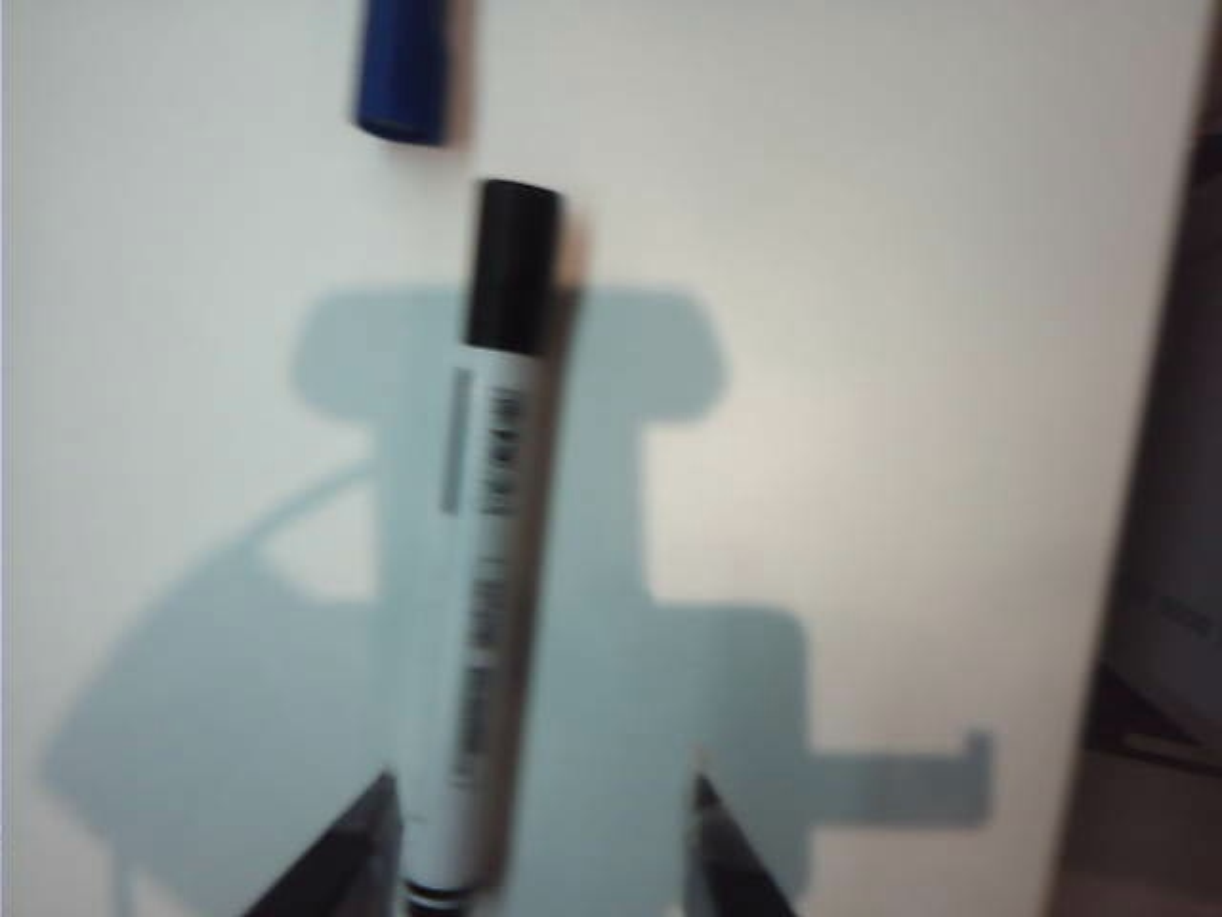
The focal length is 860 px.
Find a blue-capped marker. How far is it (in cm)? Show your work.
Pixel: (401, 100)
Endpoints: (361, 66), (445, 73)
Size in the image = sqrt((445 - 361)**2 + (73 - 66)**2) = 84 px
Actual size ~ 1.5 cm
Distance = focal length * actual size / size in the image = 860 * 1.5 / 84 = 15.4 cm
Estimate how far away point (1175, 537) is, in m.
0.49
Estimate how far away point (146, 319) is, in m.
0.18
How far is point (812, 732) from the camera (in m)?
0.18
